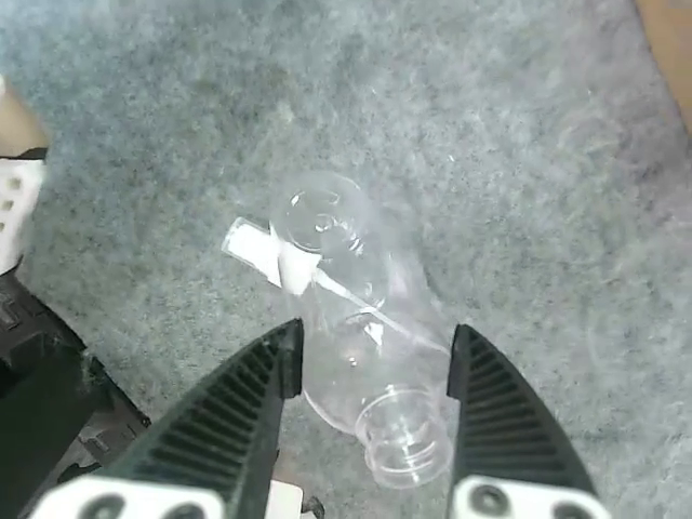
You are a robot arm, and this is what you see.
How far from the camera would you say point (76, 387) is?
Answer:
Approximately 24.1 centimetres.
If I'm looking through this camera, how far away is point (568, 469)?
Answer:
Roughly 8.3 centimetres.
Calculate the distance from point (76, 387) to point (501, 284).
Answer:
My estimate is 21.5 centimetres.
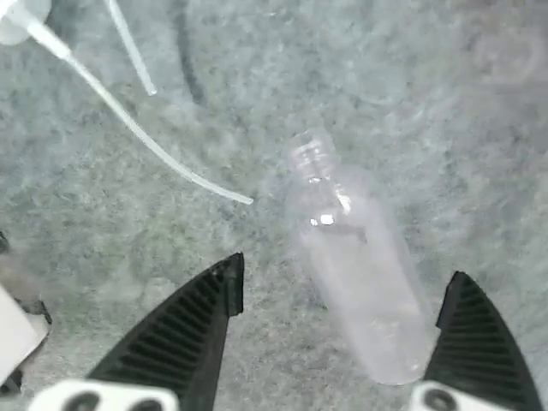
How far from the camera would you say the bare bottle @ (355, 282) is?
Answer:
Approximately 19.3 centimetres.
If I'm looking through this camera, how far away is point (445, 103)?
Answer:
Roughly 16.0 centimetres.
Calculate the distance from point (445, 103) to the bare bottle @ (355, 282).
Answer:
My estimate is 9.2 centimetres.
